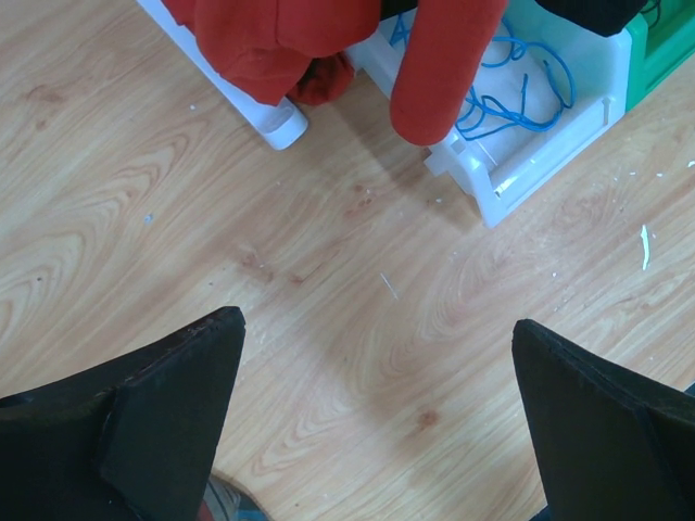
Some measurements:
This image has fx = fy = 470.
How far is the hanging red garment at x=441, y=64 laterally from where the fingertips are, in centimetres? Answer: 2.1 centimetres to the right
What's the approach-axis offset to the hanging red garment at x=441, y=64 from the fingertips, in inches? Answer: roughly 3.1 inches
